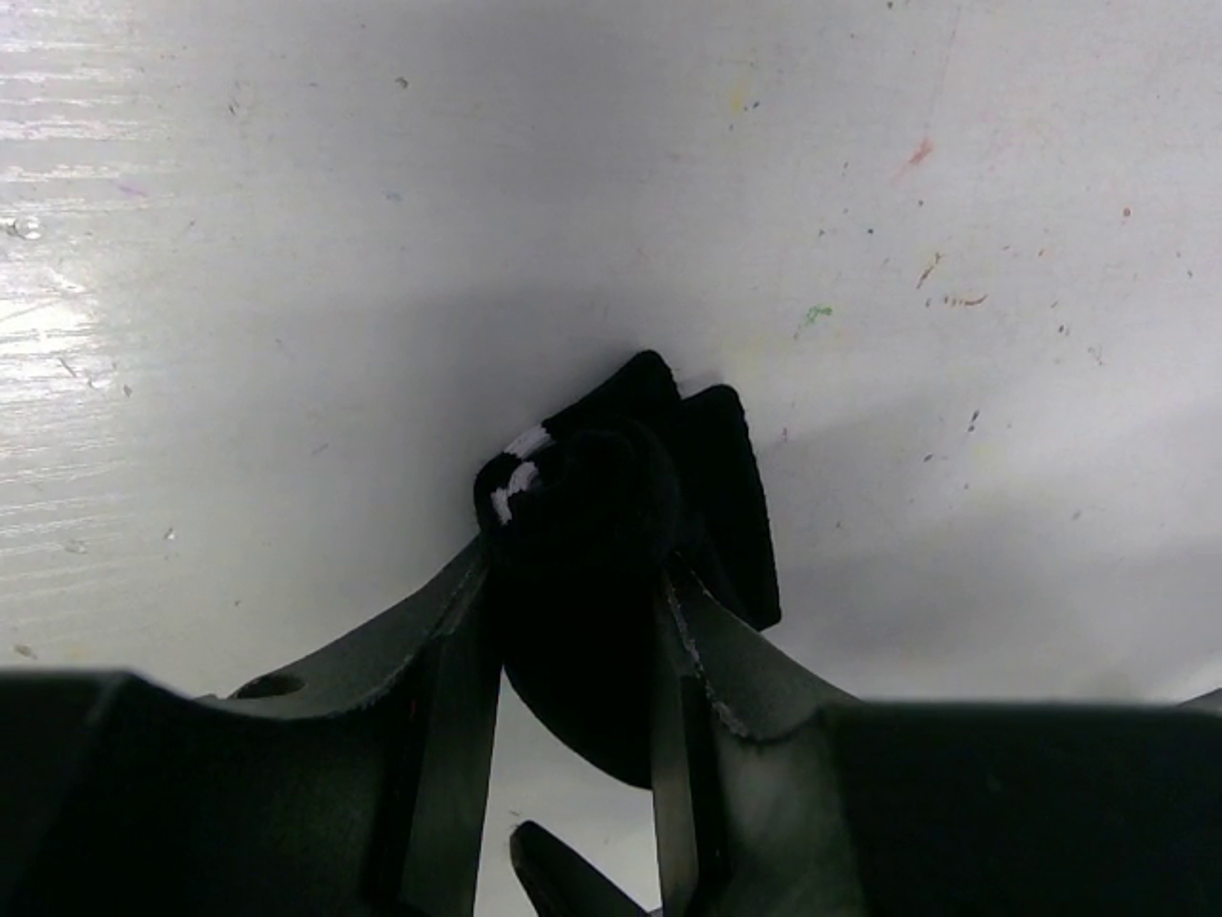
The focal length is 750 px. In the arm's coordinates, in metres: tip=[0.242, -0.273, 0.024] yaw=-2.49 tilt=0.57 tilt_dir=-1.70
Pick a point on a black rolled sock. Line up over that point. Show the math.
Black rolled sock: at (583, 537)
Spot straight below the gripper: (578, 552)
Offset right in the image ≈ -0.005 m
Offset up in the image ≈ 0.014 m
Image right, in the arm's axes = (cos(yaw), sin(yaw)) = (cos(-2.49), sin(-2.49)) = (-0.795, -0.606)
Image up, in the arm's axes = (-sin(yaw), cos(yaw)) = (0.606, -0.795)
Move = offset right * image right + offset up * image up = -0.005 * (-0.795, -0.606) + 0.014 * (0.606, -0.795) = (0.012, -0.008) m
Goal = tip + move = (0.242, -0.273) + (0.012, -0.008) = (0.254, -0.281) m
Length of the move = sqrt(0.012^2 + (-0.008)^2) = 0.014 m
Lined up already (within 0.02 m)? 0.014 < 0.02, so yes
